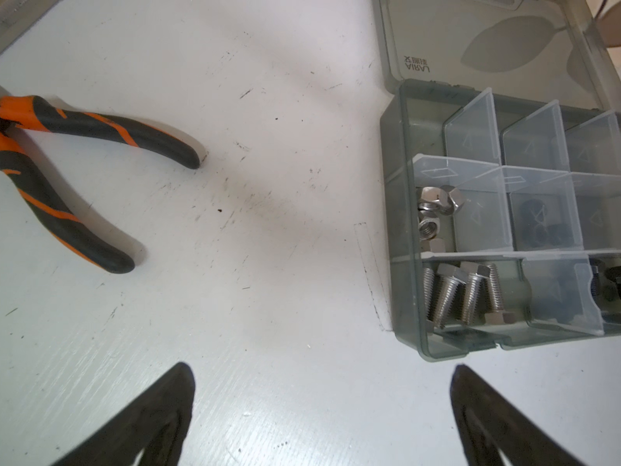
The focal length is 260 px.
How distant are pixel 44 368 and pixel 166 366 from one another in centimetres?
6.8

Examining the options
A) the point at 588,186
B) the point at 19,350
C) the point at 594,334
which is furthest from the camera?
the point at 588,186

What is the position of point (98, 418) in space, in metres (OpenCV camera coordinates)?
(-0.133, 0.109, 0.170)

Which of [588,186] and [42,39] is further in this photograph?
[588,186]

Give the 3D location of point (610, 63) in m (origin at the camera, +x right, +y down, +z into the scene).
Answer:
(0.356, -0.189, 0.289)

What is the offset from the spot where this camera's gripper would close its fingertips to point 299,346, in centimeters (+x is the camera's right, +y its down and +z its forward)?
(-1.3, 3.1, 10.4)

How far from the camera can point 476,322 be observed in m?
0.22

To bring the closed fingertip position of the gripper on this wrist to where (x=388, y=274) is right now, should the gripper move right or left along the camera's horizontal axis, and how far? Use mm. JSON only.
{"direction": "right", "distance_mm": 63}

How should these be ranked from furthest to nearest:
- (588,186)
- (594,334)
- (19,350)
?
1. (588,186)
2. (594,334)
3. (19,350)

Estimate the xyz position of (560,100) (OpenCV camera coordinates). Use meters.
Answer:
(0.295, -0.147, 0.291)

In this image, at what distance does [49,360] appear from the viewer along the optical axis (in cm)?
17.1

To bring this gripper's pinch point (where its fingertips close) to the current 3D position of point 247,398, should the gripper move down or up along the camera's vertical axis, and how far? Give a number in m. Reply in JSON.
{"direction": "down", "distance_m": 0.060}

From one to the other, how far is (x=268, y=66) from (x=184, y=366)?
0.23 meters

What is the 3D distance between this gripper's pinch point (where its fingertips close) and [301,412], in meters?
0.12

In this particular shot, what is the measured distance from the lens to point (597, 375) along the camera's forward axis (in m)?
0.25

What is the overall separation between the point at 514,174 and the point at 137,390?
0.32 metres

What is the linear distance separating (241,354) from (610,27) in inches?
23.27

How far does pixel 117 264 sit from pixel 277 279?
0.10m

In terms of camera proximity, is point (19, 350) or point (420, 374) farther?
point (420, 374)

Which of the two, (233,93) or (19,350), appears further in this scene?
(233,93)

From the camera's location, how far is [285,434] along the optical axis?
0.619 feet

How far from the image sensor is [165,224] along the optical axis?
19.5cm

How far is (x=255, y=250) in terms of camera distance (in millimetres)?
205

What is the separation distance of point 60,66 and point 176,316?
7.51 inches

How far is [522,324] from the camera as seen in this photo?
0.777 feet

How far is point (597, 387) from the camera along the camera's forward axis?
24.7 centimetres

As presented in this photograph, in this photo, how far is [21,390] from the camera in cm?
16.6
